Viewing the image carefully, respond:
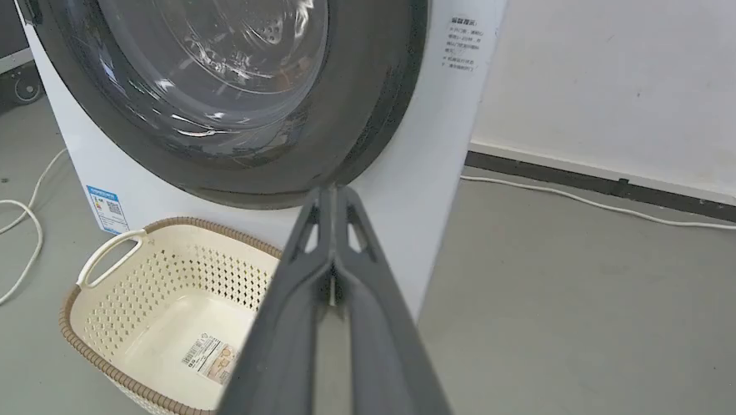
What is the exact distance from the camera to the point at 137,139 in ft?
1.653

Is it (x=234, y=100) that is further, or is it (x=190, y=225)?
(x=190, y=225)

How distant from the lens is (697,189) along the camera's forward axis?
3.104 ft

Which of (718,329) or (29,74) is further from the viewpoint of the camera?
(29,74)

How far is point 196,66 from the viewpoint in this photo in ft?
1.632

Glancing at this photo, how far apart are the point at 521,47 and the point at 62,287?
0.994 meters

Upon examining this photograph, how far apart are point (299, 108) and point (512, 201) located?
68.1cm

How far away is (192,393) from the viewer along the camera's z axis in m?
0.563

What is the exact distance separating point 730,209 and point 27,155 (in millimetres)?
1670

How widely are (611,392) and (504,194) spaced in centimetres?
45.7

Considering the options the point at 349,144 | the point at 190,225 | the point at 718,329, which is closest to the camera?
the point at 349,144

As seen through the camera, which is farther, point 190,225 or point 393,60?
point 190,225

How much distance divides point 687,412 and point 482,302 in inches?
12.33

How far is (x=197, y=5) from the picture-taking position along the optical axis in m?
0.445

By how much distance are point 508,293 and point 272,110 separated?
0.539 m

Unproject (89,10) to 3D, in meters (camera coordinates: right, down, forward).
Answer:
(-0.337, -0.239, 0.441)

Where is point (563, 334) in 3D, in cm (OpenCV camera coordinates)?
(31.8, 20.7, 71.8)

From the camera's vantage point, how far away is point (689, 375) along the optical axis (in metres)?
0.684

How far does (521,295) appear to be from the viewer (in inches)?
30.46

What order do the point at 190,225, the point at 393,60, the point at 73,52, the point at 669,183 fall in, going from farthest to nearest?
the point at 669,183, the point at 190,225, the point at 73,52, the point at 393,60

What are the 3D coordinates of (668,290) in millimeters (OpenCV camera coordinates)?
(552, 151, 812)

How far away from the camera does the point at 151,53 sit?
0.491 meters

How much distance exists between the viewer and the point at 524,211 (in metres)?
0.949
